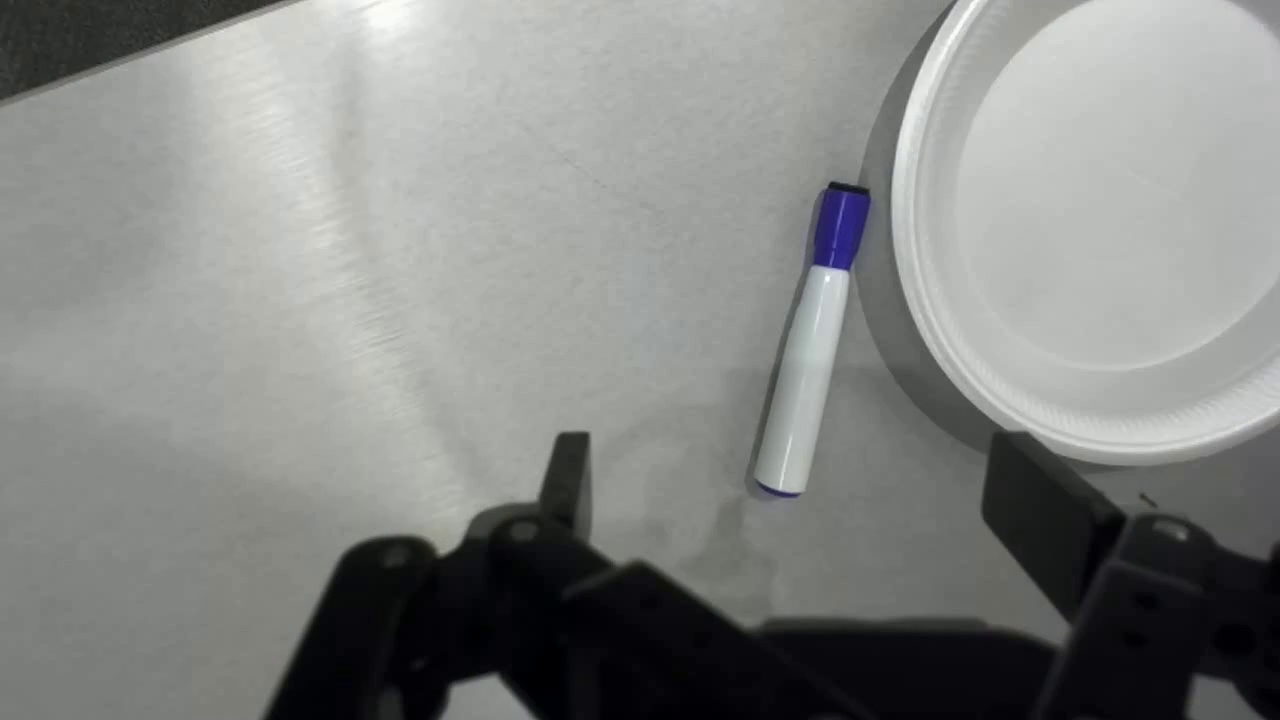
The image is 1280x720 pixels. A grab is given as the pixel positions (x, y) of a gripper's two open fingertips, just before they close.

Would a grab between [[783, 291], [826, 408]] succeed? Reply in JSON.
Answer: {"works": false, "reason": "finger_hits_object"}

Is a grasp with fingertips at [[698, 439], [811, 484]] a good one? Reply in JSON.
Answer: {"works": false, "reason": "off_balance"}

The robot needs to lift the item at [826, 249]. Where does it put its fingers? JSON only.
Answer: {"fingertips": [[760, 332], [857, 351]]}

